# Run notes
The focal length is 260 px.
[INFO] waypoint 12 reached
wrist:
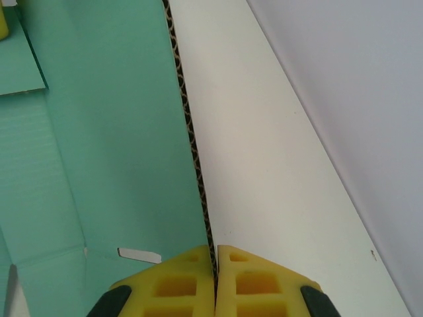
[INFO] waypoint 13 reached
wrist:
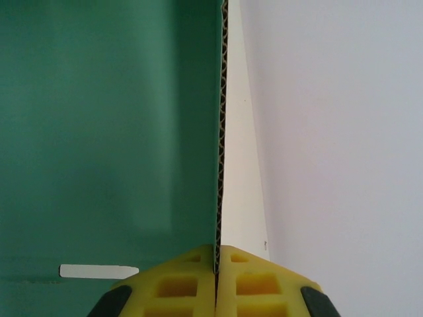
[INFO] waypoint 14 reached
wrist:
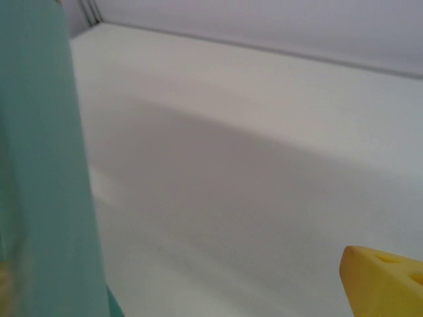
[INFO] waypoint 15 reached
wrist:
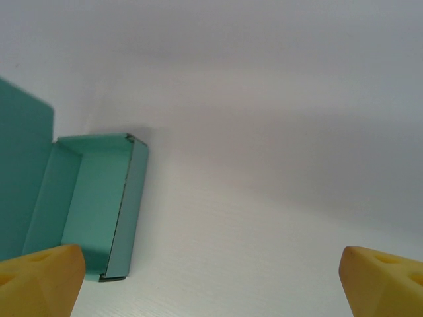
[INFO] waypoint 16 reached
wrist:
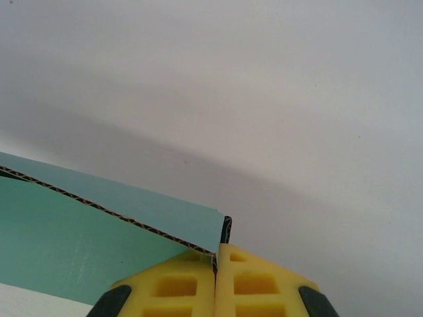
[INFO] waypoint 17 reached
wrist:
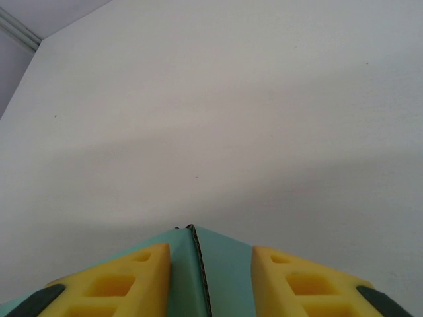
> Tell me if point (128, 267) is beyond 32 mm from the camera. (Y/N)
Y
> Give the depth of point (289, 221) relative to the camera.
approximately 176 mm
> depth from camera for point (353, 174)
approximately 168 mm
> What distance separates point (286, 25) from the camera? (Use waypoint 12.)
approximately 486 mm
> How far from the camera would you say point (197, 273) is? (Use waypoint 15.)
approximately 242 mm
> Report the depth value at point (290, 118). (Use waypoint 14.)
approximately 361 mm
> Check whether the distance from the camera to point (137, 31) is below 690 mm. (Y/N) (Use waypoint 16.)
Y
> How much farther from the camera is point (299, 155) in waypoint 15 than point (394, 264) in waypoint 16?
64 mm
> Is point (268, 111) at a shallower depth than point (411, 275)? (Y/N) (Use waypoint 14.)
N
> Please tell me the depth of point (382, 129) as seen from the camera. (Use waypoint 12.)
approximately 432 mm
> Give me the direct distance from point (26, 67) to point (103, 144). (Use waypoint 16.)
approximately 141 mm
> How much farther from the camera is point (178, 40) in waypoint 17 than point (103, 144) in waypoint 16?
105 mm
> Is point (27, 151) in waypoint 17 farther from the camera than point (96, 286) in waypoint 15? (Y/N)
Y
